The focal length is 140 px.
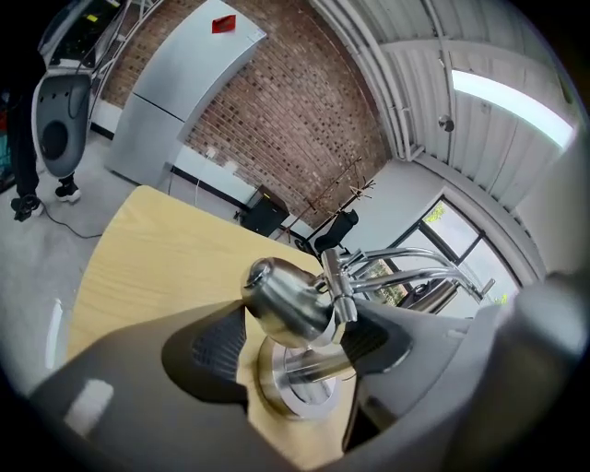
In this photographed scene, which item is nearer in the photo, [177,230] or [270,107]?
[177,230]

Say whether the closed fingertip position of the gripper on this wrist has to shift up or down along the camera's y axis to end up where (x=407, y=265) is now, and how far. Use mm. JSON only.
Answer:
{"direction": "down", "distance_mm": 462}

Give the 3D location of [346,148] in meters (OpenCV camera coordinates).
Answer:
(0.855, -1.292, 1.842)

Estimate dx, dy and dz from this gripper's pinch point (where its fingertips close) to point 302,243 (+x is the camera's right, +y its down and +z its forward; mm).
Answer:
(233, 152, 2529)

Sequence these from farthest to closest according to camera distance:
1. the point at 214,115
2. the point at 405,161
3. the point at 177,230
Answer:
the point at 405,161 → the point at 214,115 → the point at 177,230

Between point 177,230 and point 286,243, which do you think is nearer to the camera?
point 177,230

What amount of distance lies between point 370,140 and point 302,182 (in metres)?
1.36

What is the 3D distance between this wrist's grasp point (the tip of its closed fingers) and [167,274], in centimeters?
16.6

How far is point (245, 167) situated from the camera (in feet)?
5.27

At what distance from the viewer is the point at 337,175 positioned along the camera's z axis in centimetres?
215.2

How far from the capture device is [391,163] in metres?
2.21

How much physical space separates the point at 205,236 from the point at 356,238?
8.045 feet

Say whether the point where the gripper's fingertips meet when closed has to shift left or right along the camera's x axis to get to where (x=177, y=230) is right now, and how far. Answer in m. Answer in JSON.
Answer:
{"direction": "left", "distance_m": 0.192}

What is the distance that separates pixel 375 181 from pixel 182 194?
3.08 meters

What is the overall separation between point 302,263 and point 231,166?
1601mm

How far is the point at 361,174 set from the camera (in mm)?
2292

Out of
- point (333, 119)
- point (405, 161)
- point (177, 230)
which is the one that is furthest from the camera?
point (405, 161)

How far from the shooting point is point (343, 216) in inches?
82.14

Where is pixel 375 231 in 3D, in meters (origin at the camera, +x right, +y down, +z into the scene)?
(1.437, -0.022, 2.113)

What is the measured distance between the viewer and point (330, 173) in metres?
2.08

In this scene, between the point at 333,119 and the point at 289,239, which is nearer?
the point at 333,119

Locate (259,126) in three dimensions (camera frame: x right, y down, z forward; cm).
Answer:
(-34.7, -120.7, 132.1)

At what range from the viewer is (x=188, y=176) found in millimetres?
1387

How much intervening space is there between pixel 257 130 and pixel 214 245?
5.403 feet

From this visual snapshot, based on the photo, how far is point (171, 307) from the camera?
11.6cm

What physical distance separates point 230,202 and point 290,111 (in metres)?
1.41

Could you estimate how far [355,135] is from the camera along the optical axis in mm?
1709
